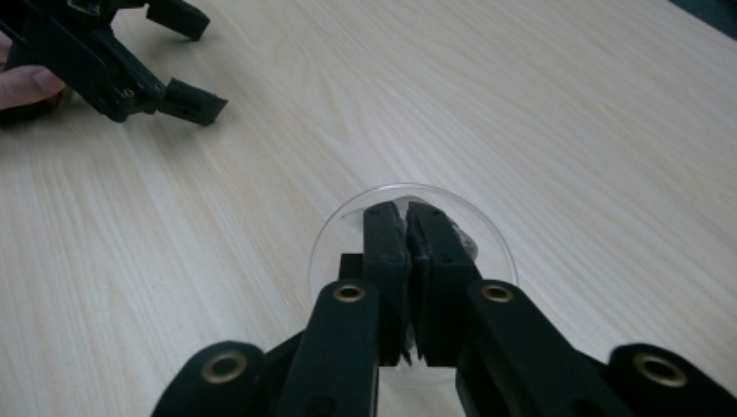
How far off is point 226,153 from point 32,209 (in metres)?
0.123

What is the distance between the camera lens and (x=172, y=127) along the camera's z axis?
0.272 meters

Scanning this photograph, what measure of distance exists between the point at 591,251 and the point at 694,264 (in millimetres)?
64

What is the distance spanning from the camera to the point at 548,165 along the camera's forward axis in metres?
0.266

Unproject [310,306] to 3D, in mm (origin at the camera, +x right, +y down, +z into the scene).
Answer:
(-32, 55, 212)

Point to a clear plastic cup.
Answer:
(485, 233)

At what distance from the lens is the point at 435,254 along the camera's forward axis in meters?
0.082

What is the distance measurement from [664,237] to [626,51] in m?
0.183

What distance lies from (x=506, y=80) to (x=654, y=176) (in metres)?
0.128

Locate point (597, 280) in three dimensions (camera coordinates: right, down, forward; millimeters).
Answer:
(138, 44, 226)

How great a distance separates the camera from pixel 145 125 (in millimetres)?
271

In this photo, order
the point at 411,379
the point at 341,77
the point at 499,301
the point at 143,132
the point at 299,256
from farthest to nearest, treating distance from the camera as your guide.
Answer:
1. the point at 341,77
2. the point at 143,132
3. the point at 299,256
4. the point at 411,379
5. the point at 499,301

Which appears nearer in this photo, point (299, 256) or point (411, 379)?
point (411, 379)

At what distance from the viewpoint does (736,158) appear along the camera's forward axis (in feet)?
0.905

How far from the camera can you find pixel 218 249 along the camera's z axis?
0.745 ft

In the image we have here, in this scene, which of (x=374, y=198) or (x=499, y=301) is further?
(x=374, y=198)

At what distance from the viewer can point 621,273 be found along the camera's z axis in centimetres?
22.9

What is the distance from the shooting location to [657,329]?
21.4 cm
